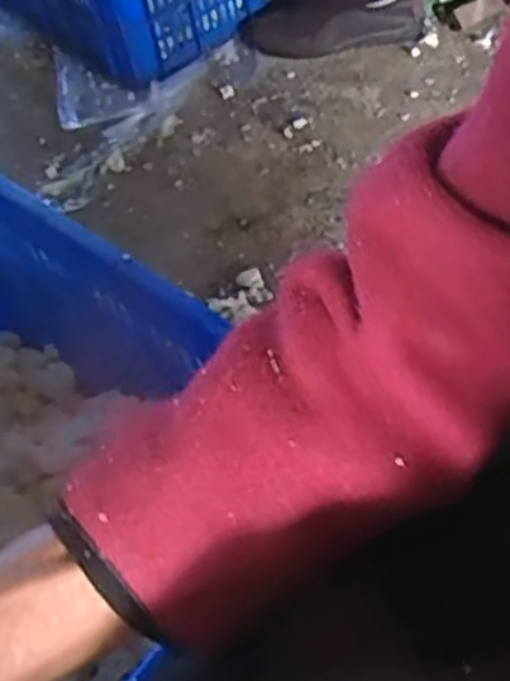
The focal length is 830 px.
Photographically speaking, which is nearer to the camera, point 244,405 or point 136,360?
point 244,405

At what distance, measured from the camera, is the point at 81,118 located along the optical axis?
1.130m

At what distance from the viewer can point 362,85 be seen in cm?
111.5

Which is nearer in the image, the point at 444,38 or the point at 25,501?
the point at 25,501

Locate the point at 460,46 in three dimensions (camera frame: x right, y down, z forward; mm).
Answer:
(288, -415, 1127)

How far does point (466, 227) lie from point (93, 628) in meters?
0.184

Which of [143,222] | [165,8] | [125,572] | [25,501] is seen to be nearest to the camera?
[125,572]

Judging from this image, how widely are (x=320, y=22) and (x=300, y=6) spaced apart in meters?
0.034

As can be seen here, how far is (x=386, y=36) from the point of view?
114.3cm

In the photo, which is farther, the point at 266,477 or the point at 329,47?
the point at 329,47

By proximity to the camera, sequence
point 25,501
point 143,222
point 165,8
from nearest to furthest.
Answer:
point 25,501, point 143,222, point 165,8

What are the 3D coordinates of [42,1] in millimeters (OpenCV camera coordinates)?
(-312, -502, 1230)

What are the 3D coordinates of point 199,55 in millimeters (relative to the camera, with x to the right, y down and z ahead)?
(-79, -408, 1172)

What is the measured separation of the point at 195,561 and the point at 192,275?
0.672 metres

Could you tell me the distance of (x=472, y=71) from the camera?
109.2cm

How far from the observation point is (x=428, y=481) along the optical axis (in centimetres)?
31.4

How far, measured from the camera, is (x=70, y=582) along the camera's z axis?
0.953 ft

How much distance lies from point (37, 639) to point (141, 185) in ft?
2.696

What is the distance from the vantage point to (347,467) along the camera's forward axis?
0.305 m

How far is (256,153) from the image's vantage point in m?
1.059

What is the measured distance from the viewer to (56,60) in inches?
48.50

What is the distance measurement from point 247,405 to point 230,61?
97.6cm

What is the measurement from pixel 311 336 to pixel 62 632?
131mm
